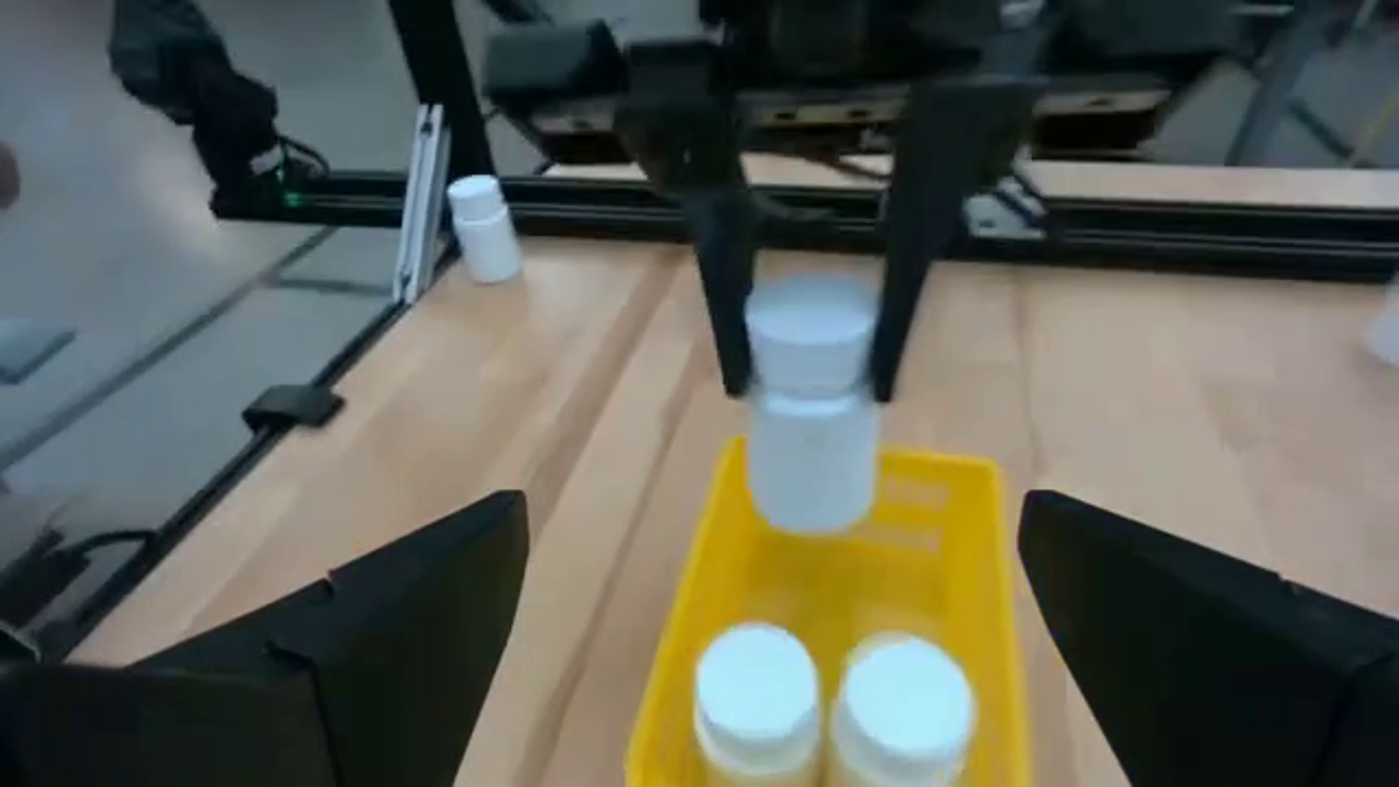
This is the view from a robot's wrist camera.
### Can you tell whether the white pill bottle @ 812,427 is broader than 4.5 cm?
no

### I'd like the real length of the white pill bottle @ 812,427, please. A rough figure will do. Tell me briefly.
At full length, the white pill bottle @ 812,427 measures close to 7 cm.

